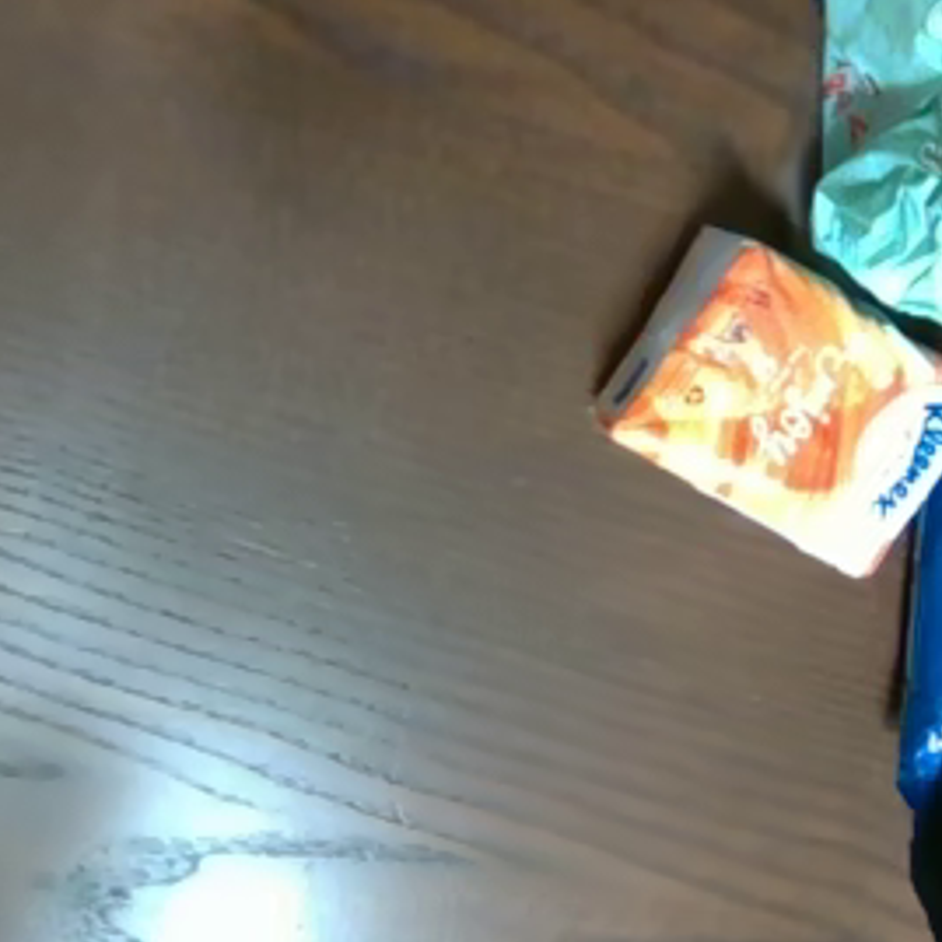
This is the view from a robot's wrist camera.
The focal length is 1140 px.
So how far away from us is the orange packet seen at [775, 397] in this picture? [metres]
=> Roughly 0.248 metres from the viewpoint.
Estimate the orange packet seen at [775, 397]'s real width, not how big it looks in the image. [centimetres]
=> Just about 5.2 centimetres.
